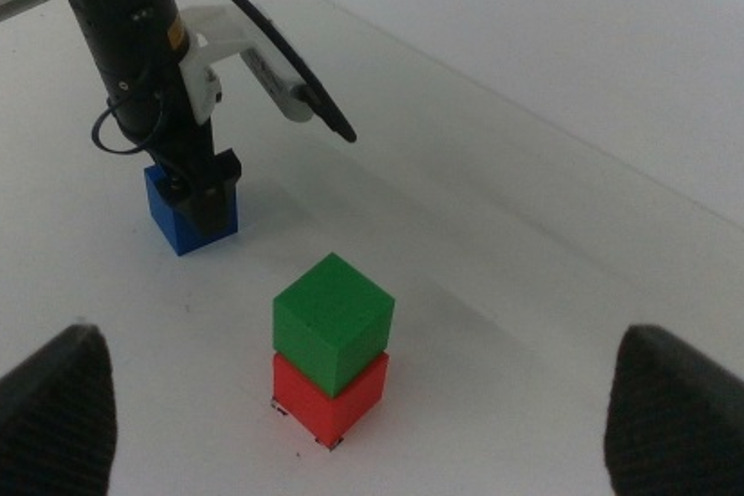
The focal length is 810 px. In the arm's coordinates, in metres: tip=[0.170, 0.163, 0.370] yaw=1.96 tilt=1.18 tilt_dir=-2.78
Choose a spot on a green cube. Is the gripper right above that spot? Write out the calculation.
Green cube: at (332, 318)
Where the gripper would land: below the image
Gap right in the image ~ 0.016 m
Gap up in the image ~ 0.207 m
Image right, in the arm's axes = (cos(yaw), sin(yaw)) = (cos(1.96), sin(1.96)) = (-0.379, 0.925)
Image up, in the arm's axes = (-sin(yaw), cos(yaw)) = (-0.925, -0.379)
Move = gap right * image right + gap up * image up = 0.016 * (-0.379, 0.925) + 0.207 * (-0.925, -0.379) = (-0.198, -0.064) m
New position = tip + move = (0.170, 0.163) + (-0.198, -0.064) = (-0.028, 0.099) m
Distance to move = sqrt((-0.198)**2 + (-0.064)**2) = 0.208 m
Lined up (within 0.02 m)? 0.208 >= 0.02, so no
